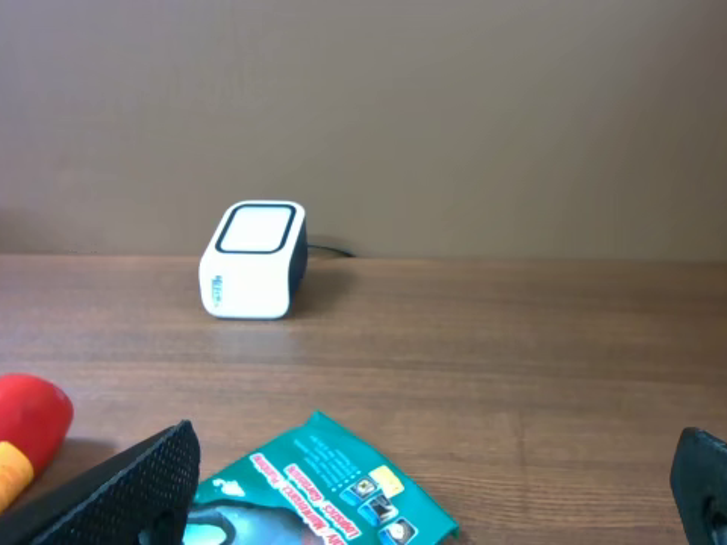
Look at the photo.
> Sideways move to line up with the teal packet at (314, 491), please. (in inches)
2.8 inches left or so.
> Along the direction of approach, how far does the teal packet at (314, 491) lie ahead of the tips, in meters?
About 0.132 meters, forward only.
